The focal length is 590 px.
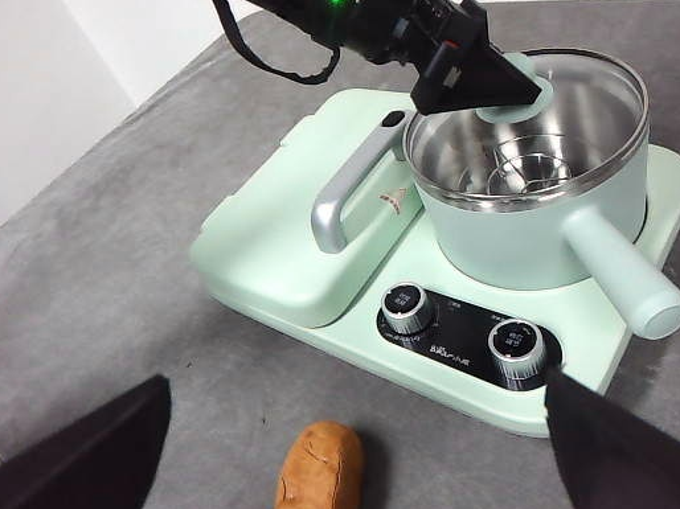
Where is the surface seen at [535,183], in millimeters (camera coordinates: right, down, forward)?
(138, -51, 418)

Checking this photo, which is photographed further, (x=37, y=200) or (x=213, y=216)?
(x=37, y=200)

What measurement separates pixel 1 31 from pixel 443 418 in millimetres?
1348

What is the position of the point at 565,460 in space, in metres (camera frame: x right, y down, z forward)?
(0.042, 0.038, 0.110)

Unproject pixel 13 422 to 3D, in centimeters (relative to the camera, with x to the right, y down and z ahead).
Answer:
(-31.1, 16.1, 58.4)

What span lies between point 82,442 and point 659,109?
0.60m

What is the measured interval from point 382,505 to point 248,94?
63.8 cm

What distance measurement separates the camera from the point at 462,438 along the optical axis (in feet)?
1.36

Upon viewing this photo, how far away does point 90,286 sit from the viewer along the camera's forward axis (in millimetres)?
688

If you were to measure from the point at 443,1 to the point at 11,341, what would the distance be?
0.59 meters

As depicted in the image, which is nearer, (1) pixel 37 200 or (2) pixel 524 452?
(2) pixel 524 452

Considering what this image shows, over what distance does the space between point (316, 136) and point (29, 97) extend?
1.11 metres

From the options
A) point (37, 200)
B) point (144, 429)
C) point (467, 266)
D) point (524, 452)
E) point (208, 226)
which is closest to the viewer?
point (144, 429)

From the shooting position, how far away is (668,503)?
0.08 meters

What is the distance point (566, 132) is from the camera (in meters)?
0.41

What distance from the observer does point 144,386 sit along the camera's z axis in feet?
0.38

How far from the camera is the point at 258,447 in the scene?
1.535 feet

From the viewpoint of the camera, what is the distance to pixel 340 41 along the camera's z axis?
0.34m

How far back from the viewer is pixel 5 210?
1429 mm

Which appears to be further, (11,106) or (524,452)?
(11,106)

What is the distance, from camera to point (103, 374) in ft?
1.91

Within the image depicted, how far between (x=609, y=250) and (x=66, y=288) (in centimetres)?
59.6

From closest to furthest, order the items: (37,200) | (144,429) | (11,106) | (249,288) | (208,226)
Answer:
(144,429) < (249,288) < (208,226) < (37,200) < (11,106)
